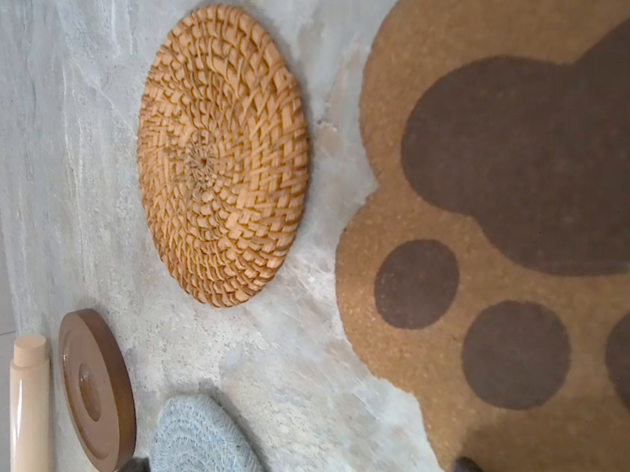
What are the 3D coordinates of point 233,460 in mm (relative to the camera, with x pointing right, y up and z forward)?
(-35, -90, 156)

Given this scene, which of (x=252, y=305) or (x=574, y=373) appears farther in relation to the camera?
(x=252, y=305)

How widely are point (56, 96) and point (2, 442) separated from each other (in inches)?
19.30

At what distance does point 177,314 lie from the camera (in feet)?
0.618

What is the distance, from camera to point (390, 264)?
104 mm

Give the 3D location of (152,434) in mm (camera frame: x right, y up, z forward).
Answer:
(-99, -113, 221)

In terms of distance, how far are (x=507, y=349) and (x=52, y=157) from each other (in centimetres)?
31.9

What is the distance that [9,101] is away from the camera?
338 mm

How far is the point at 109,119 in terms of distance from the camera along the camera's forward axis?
21.5 cm

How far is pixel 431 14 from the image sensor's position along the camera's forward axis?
0.303 ft

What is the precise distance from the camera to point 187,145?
0.161 meters

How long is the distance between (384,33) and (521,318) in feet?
0.232

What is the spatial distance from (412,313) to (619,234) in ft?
0.147

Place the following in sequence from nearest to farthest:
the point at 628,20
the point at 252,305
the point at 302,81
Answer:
the point at 628,20
the point at 302,81
the point at 252,305

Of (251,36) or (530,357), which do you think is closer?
(530,357)

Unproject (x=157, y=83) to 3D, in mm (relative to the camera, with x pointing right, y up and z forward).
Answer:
(-70, 61, 169)

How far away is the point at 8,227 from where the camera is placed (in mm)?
394

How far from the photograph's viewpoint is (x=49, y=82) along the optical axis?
0.885 feet

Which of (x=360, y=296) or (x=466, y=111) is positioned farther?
(x=360, y=296)

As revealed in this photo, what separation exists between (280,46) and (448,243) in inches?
3.23

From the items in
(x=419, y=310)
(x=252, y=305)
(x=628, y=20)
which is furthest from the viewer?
(x=252, y=305)

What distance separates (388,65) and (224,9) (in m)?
0.072

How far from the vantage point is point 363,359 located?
0.366 feet
